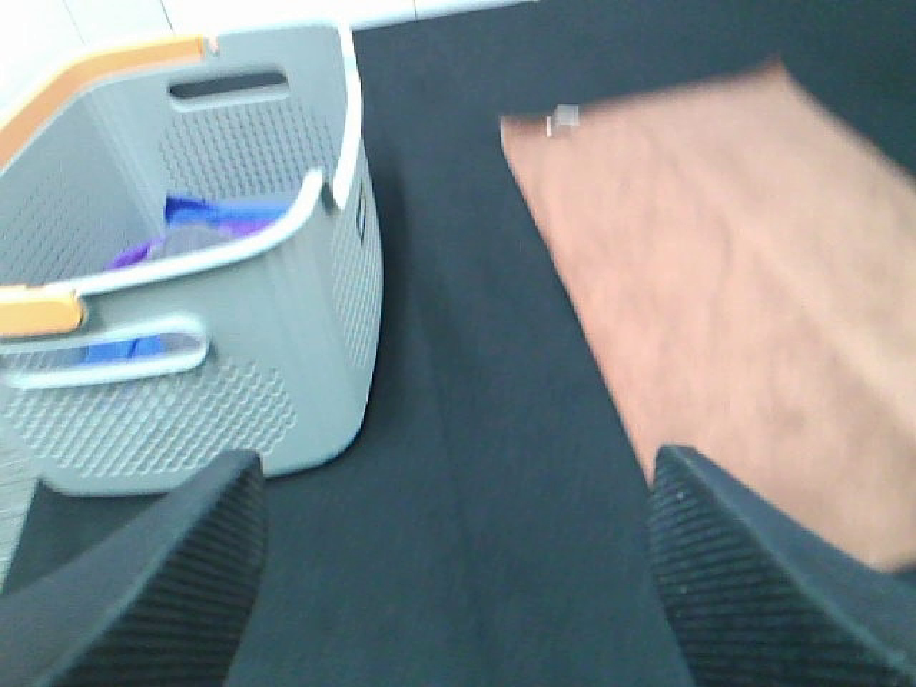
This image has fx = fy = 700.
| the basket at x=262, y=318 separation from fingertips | 0.27 metres |
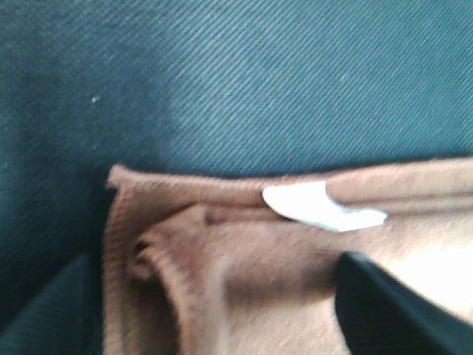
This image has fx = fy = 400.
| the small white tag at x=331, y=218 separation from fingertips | 0.05 metres |
